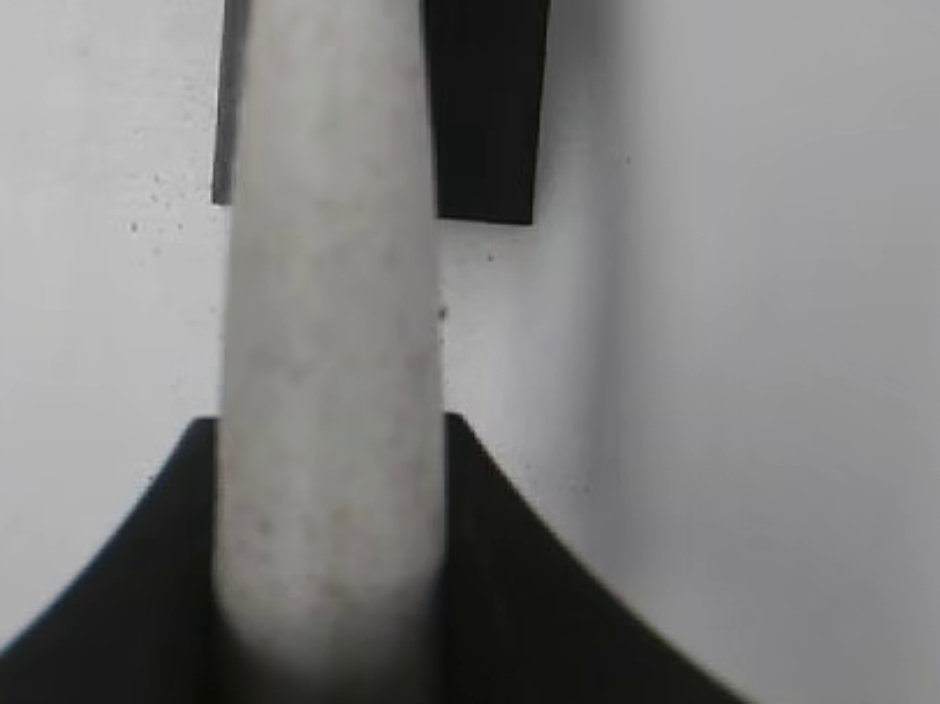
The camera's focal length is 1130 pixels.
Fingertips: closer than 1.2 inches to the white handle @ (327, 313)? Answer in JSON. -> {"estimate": false}
